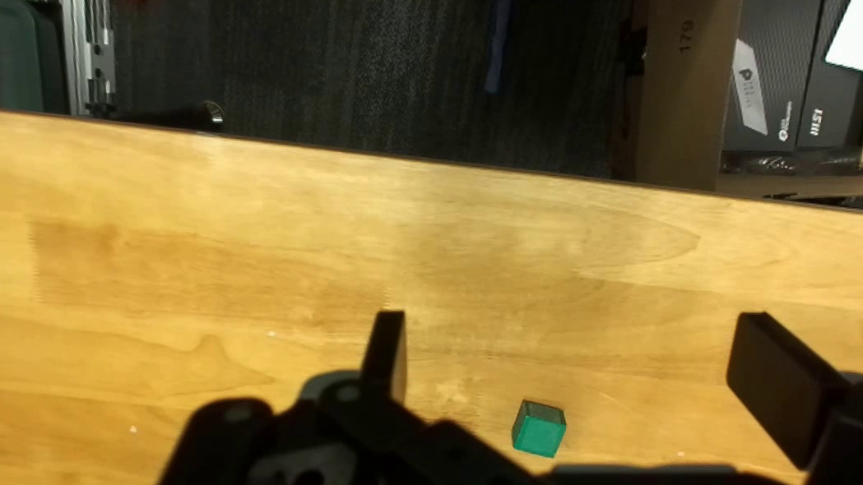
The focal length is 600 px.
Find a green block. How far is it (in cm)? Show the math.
Position in the image: (539, 427)
Edge pixels: (532, 453), (545, 405)
Apparent size = sqrt((545 - 532)^2 + (453 - 405)^2) = 50 px
Real size: about 3.9 cm
Distance = focal length * real size / apparent size = 600 * 3.9 / 50 = 46.8 cm
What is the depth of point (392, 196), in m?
0.44
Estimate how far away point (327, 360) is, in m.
0.49
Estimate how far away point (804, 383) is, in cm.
12.8
